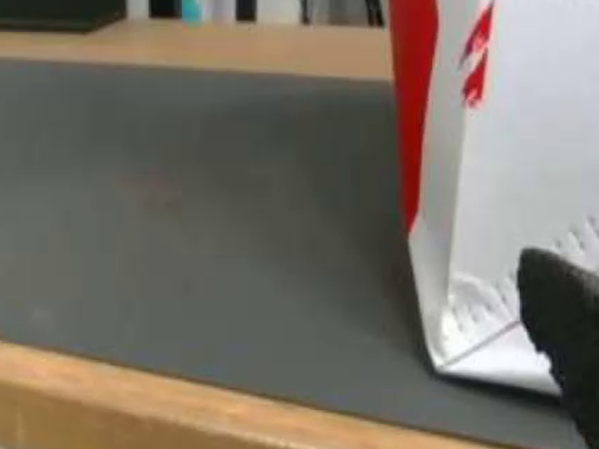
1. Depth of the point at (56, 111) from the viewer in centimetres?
50.9 cm.
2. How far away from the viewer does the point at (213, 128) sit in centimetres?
47.8 cm.
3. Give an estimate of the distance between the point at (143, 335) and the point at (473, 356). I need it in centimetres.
12.4 cm.
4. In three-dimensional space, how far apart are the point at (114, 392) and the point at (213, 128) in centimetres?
25.6 cm.
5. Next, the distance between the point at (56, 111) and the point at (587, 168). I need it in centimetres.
39.9 cm.
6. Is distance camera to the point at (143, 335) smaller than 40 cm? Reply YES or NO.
YES.
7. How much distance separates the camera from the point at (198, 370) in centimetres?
25.3 cm.
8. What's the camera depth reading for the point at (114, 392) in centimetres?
24.2 cm.
